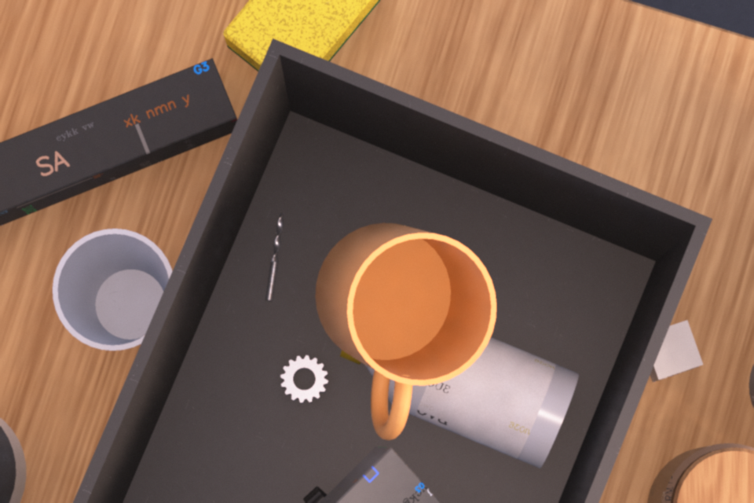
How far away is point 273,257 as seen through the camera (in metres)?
1.34

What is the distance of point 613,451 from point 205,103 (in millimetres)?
340

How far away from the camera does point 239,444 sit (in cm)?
132.7

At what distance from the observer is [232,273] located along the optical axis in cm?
134.0

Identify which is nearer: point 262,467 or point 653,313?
point 653,313

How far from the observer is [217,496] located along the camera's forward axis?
1323mm

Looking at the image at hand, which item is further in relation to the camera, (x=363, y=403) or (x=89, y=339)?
(x=363, y=403)

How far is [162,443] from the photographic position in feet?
4.35

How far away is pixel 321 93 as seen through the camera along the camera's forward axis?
1.25 m

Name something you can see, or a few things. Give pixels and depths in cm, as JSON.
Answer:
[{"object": "gear", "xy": [304, 365], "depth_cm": 131.9}, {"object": "cube", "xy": [676, 353], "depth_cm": 130.9}]

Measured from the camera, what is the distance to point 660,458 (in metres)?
1.33

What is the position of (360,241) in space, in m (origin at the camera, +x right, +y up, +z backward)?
(-0.009, 0.006, -1.215)

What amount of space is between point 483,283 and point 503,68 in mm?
219

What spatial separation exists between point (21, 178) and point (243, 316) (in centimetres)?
16.0

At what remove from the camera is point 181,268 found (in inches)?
46.15

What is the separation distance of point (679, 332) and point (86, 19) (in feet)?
1.38

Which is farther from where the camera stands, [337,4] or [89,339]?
[337,4]

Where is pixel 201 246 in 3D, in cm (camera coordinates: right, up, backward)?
(-9.7, 0.3, -119.2)
